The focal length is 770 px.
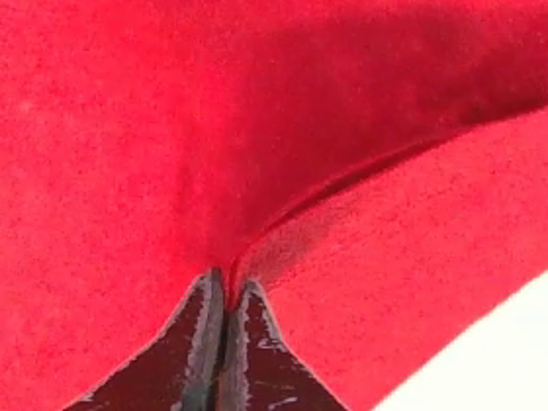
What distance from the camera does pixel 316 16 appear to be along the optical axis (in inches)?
7.46

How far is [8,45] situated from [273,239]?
0.082 metres

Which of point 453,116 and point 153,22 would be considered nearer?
point 153,22

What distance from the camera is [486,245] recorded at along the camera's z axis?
0.725ft

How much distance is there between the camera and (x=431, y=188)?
20.8 cm

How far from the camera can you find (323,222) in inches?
8.12

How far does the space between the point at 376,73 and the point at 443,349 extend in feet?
0.301

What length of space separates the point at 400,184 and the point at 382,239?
1.8 centimetres

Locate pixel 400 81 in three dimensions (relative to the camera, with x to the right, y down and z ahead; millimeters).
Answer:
(33, -33, 202)

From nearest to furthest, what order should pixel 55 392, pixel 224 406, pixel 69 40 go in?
pixel 224 406 < pixel 69 40 < pixel 55 392

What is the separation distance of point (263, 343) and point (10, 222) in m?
0.114

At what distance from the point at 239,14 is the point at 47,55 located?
47 mm

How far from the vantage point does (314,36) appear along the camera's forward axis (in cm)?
19.2

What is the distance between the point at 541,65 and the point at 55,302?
0.482ft

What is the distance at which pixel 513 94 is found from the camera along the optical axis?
0.207 m

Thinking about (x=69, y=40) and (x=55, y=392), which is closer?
(x=69, y=40)

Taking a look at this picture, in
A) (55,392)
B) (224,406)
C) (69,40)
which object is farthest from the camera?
(55,392)

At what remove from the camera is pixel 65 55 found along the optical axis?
180 millimetres

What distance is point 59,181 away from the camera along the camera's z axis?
0.195 meters

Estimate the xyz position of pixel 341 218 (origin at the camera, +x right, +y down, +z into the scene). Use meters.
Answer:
(0.018, 0.003, 0.207)

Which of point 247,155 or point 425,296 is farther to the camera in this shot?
point 425,296

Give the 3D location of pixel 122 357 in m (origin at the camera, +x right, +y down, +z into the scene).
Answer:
(-0.045, 0.045, 0.225)

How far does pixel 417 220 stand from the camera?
21.2 centimetres
